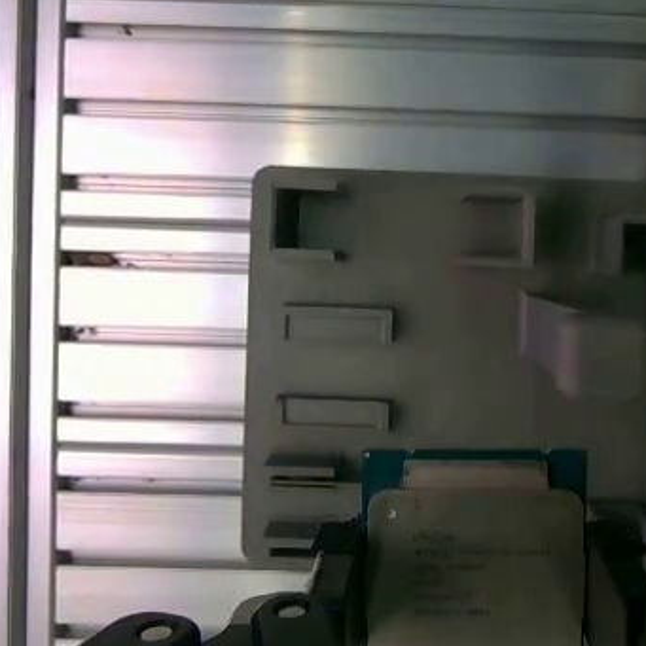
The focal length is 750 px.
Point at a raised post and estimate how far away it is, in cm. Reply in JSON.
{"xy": [593, 338], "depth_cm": 25.2}
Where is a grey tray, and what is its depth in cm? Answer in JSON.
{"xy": [430, 311], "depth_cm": 38.8}
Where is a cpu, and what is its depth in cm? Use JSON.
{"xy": [472, 580], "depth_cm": 14.1}
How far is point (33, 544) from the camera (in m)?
0.390
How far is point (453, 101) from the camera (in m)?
0.392
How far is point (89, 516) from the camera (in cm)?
39.3
